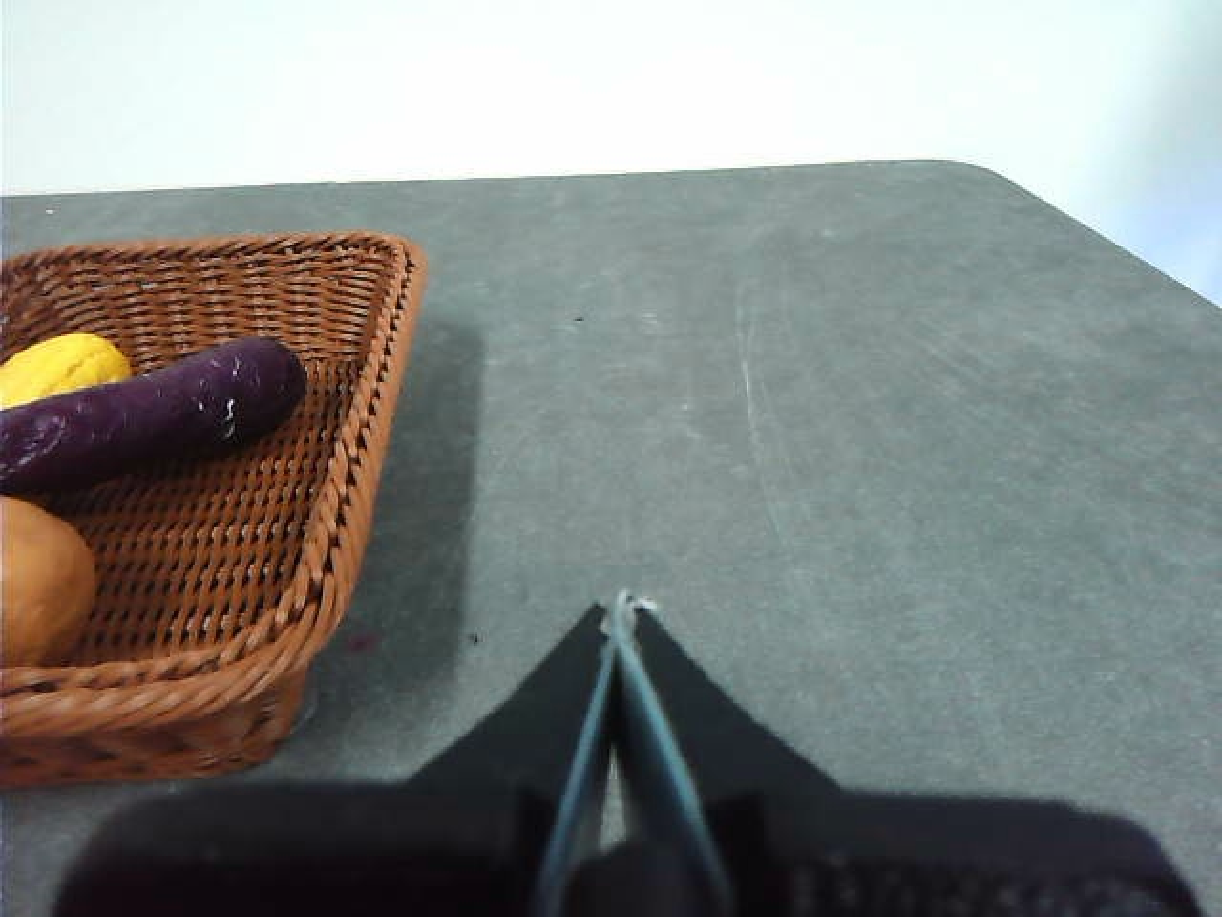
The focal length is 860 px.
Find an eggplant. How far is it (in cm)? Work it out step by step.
Position in the image: (210, 402)
Endpoints: (136, 377), (161, 460)
Span in the image = √((161 − 136)² + (460 − 377)²) = 87 px
True span ≈ 3.0 cm
Depth = focal length × true span / span in the image = 860 × 3.0 / 87 = 29.7 cm
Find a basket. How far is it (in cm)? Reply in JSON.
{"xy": [226, 554], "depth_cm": 30.5}
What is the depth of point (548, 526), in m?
0.337
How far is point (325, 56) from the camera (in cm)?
62.6
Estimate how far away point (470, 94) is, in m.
0.651
